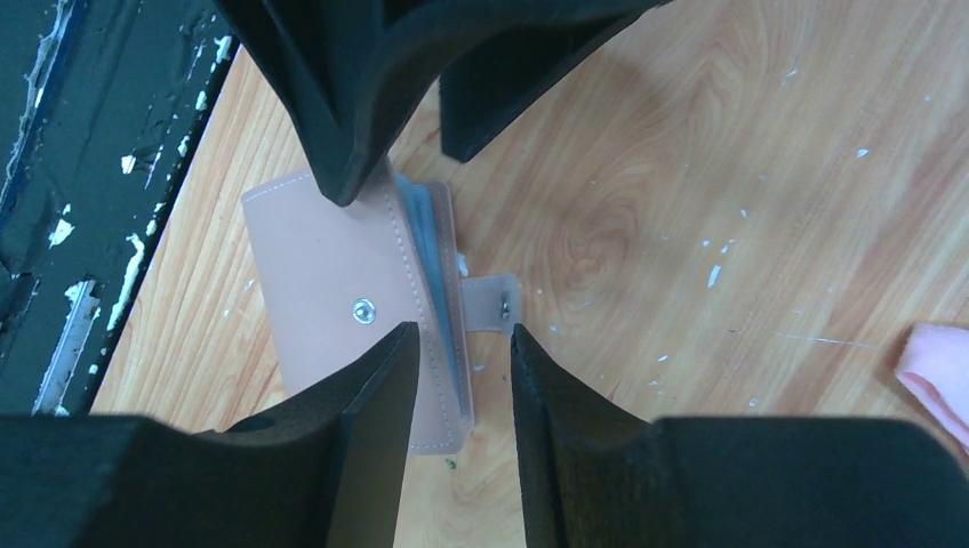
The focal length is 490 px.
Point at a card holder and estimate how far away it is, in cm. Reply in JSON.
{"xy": [354, 262], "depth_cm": 17.2}
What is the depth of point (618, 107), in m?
0.189
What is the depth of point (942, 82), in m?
0.179
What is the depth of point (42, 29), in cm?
19.9
